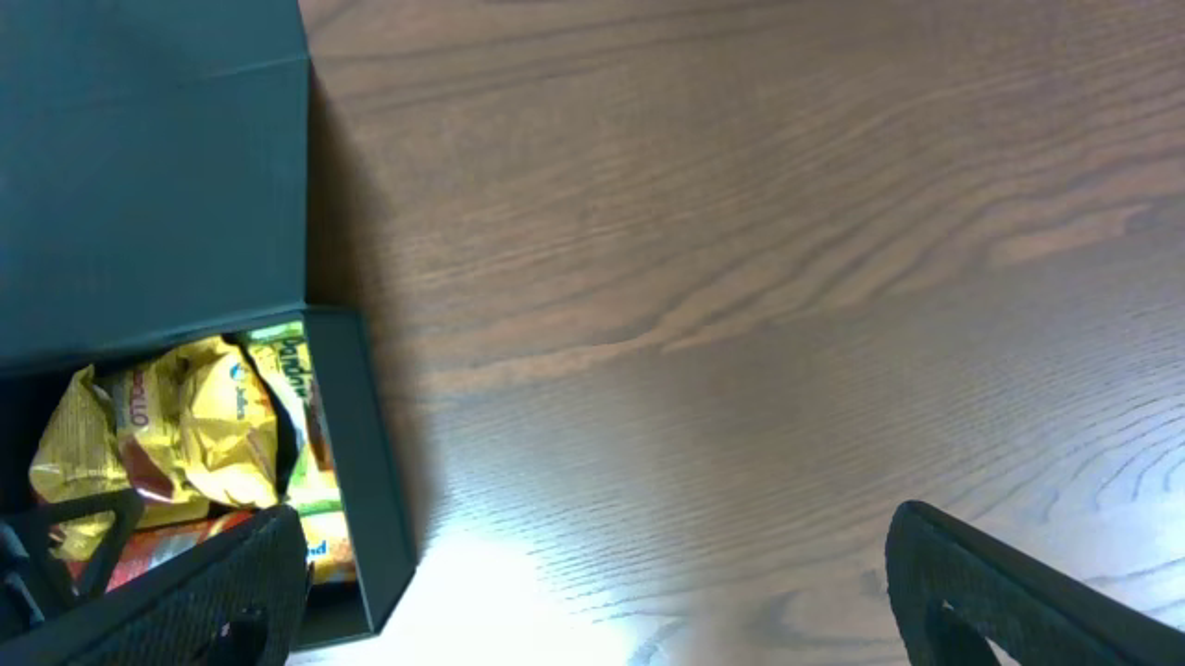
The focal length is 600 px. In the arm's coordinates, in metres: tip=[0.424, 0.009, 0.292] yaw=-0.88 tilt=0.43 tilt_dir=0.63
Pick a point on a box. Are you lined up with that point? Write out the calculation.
Box: at (154, 86)
Spot straight below the gripper: (575, 384)
Gap right in the image ≈ -0.271 m
Gap up in the image ≈ 0.190 m
Image right, in the arm's axes = (cos(yaw), sin(yaw)) = (cos(-0.88), sin(-0.88)) = (0.637, -0.771)
Image up, in the arm's axes = (-sin(yaw), cos(yaw)) = (0.771, 0.637)
Move = gap right × image right + gap up × image up = -0.271 × (0.637, -0.771) + 0.190 × (0.771, 0.637) = (-0.026, 0.330) m
Goal = tip + move = (0.424, 0.009) + (-0.026, 0.330) = (0.398, 0.339) m
Distance to move = √((-0.026)² + 0.330²) = 0.331 m
Lined up (within 0.02 m)? 0.331 ≥ 0.02, so no
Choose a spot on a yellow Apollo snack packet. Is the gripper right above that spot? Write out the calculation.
Yellow Apollo snack packet: at (228, 417)
Spot straight below the gripper: (575, 384)
Gap right in the image ≈ -0.206 m
Gap up in the image ≈ -0.017 m
Image right, in the arm's axes = (cos(yaw), sin(yaw)) = (cos(-0.88), sin(-0.88)) = (0.637, -0.771)
Image up, in the arm's axes = (-sin(yaw), cos(yaw)) = (0.771, 0.637)
Move = gap right × image right + gap up × image up = -0.206 × (0.637, -0.771) + (-0.017) × (0.771, 0.637) = (-0.144, 0.148) m
Goal = tip + move = (0.424, 0.009) + (-0.144, 0.148) = (0.280, 0.157) m
Distance to move = √((-0.144)² + 0.148²) = 0.206 m
Lined up (within 0.02 m)? 0.206 ≥ 0.02, so no
